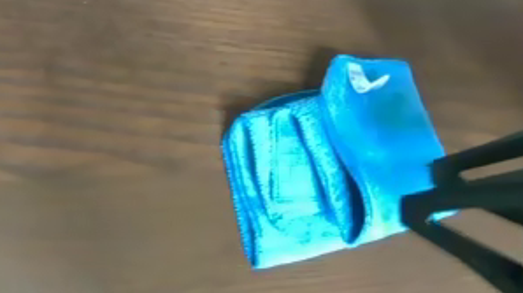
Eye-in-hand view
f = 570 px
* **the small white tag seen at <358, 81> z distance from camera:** 39.5 cm
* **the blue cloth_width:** 10.8 cm
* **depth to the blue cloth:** 38.1 cm
